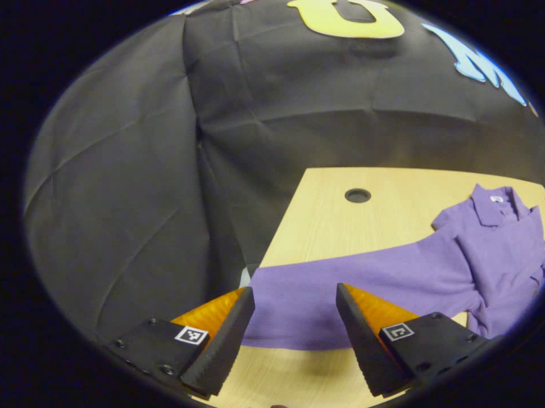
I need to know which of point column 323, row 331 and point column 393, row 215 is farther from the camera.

point column 393, row 215

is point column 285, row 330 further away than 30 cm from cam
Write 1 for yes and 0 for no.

0

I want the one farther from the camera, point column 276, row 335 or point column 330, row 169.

point column 330, row 169

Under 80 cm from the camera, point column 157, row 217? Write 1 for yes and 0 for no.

1

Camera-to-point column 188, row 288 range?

approx. 57.0 cm

